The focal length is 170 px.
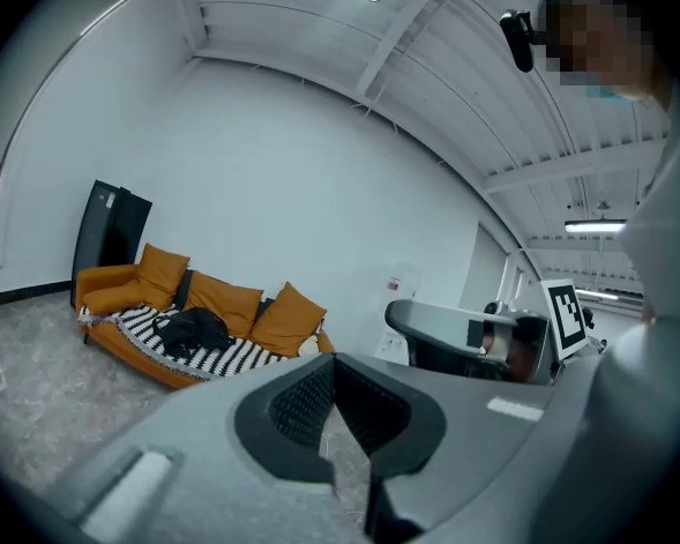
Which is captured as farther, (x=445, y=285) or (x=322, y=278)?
(x=445, y=285)

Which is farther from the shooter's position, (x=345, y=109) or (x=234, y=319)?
(x=345, y=109)

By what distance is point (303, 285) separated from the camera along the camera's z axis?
1.418 metres

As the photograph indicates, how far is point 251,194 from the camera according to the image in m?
1.228

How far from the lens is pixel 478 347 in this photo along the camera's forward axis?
0.344ft

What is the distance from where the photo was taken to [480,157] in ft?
5.015

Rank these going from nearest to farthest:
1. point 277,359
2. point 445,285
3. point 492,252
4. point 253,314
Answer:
1. point 277,359
2. point 253,314
3. point 445,285
4. point 492,252

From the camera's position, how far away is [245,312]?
1.107 m

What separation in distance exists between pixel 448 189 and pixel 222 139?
8.191ft

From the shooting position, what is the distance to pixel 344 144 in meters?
1.425

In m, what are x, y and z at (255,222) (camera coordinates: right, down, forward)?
(-0.665, -0.394, 1.260)

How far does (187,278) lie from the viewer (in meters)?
1.030

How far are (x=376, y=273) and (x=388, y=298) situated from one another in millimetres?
269

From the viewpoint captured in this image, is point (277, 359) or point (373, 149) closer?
point (277, 359)

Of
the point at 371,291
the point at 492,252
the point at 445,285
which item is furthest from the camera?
the point at 492,252

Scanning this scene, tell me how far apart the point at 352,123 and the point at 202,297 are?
2036 millimetres

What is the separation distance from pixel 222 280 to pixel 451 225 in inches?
98.39

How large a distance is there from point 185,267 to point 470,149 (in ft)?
10.064

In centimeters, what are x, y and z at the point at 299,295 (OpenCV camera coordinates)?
(-31.3, 18.0, 132.0)

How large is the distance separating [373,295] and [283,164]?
1420mm

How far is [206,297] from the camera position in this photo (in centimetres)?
98.9

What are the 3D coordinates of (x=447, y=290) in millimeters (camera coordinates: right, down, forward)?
(1317, 230, 1950)

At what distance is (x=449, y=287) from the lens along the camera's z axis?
1959 mm
